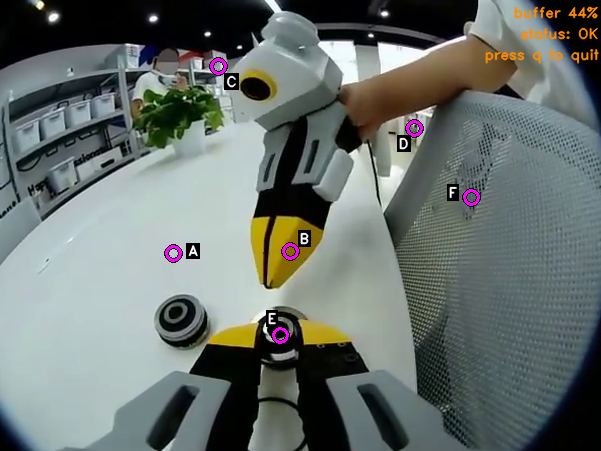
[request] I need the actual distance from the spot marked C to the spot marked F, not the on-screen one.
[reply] About 469.5 cm.
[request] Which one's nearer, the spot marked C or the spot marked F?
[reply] The spot marked F.
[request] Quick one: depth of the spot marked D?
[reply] About 403.4 cm.
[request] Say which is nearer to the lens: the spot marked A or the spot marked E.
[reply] The spot marked E.
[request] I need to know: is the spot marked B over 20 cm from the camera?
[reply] Nope.
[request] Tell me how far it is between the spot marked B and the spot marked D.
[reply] About 519.7 cm.
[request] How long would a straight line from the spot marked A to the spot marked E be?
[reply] About 17.0 cm.
